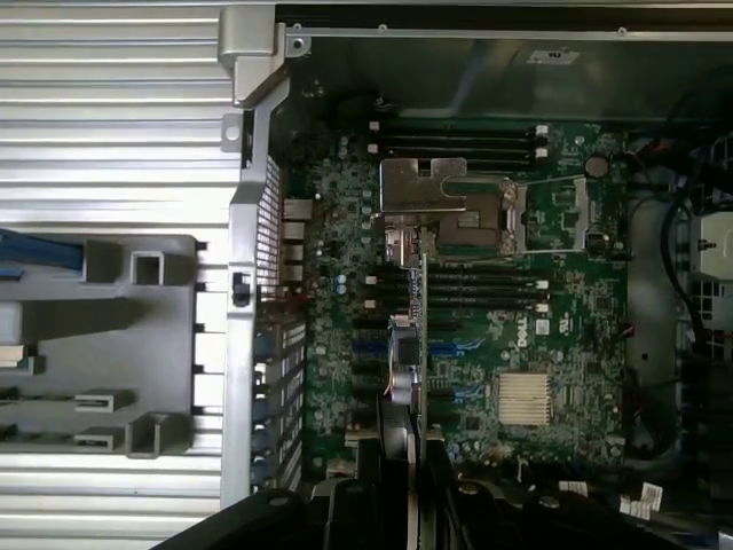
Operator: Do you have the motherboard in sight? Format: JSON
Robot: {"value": true}
